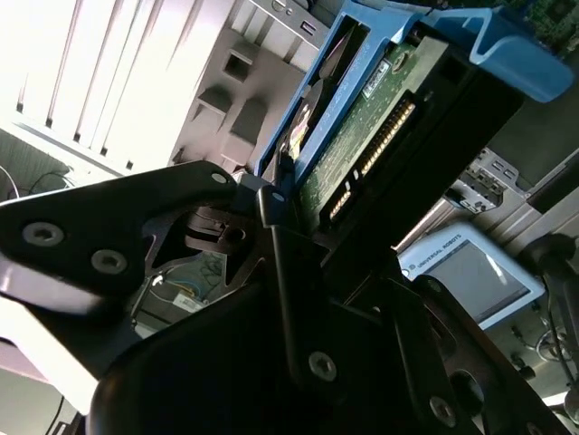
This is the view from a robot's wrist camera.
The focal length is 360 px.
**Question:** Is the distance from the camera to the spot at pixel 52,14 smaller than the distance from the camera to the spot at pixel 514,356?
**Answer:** yes

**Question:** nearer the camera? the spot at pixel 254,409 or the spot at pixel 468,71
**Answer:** the spot at pixel 254,409

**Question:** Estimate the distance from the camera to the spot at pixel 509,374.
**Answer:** approximately 0.10 meters

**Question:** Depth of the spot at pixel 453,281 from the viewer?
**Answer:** approximately 0.57 meters

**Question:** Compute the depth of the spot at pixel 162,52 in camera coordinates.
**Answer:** approximately 0.44 meters

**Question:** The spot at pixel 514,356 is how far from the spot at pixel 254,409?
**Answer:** approximately 2.39 meters

